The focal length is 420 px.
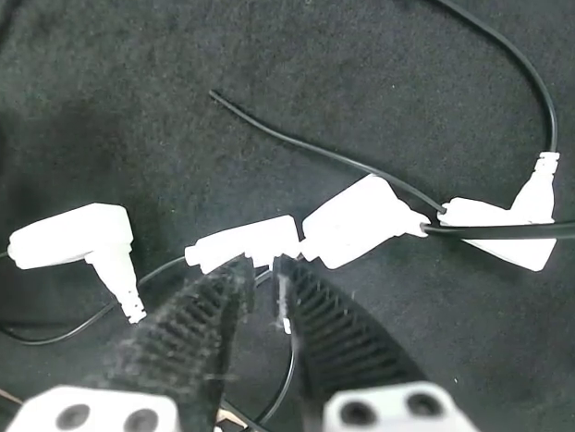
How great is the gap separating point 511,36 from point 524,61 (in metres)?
0.01

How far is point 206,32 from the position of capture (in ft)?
0.66

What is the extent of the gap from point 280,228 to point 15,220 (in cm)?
13.9

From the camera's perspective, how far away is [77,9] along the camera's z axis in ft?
0.64

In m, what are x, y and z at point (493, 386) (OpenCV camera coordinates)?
(0.126, 0.105, 0.262)

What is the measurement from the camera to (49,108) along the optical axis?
206mm

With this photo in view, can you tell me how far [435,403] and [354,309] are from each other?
33 millimetres

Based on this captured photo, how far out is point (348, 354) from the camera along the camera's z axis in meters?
0.09

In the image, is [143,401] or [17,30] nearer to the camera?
[143,401]

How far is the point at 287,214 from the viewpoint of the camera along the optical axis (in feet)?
0.74

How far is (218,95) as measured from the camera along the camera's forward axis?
20.7cm

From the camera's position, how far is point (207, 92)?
0.685ft

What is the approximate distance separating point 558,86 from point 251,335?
0.21m

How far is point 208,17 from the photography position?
20.0cm

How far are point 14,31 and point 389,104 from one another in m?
0.19

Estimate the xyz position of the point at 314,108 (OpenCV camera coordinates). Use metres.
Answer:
(0.014, -0.055, 0.214)

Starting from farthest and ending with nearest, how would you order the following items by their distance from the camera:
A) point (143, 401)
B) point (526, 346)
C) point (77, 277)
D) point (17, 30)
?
point (526, 346)
point (77, 277)
point (17, 30)
point (143, 401)

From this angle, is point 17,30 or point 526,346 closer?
point 17,30

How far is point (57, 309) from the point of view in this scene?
0.758ft

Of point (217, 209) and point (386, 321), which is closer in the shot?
point (217, 209)

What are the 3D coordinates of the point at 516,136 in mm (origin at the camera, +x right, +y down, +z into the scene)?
(121, -42, 224)

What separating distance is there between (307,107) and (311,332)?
0.459 ft

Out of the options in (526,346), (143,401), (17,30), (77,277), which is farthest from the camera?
(526,346)
